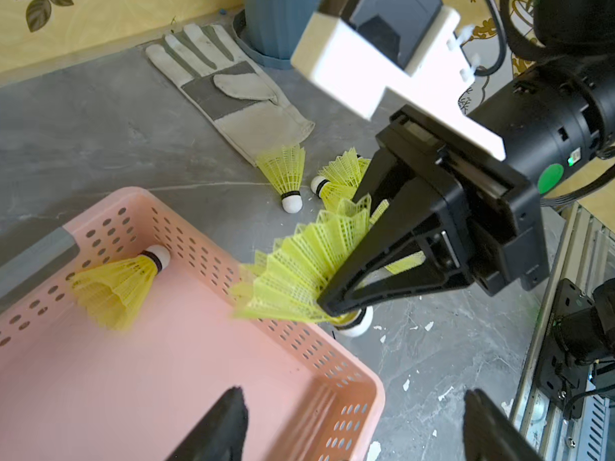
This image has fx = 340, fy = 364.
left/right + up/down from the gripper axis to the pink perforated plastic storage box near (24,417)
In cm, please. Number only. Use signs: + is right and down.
-25.8, 16.8
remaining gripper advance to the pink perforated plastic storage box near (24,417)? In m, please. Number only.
0.110
